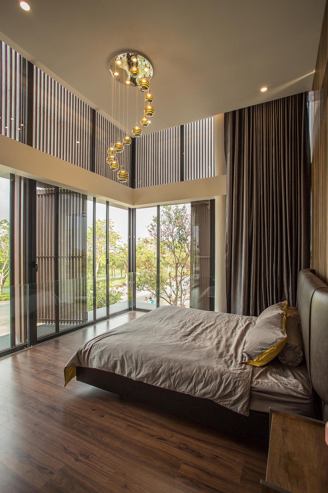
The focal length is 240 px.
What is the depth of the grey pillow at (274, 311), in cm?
248.2
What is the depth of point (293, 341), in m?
1.76
